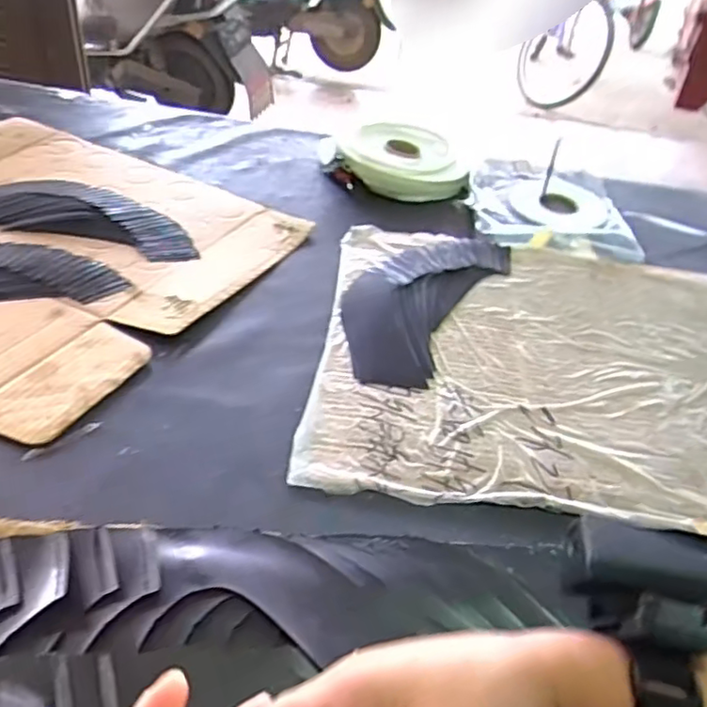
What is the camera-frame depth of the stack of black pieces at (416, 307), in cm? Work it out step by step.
Edges: (468, 238), (363, 384)
True span across the view ≈ 17.8 cm
Apparent span = √((468 - 363)² + (384 - 238)²) = 180 px
Focal length ≈ 640 px
Depth = focal length × true span / apparent span = 640 × 17.8 / 180 = 63.3 cm
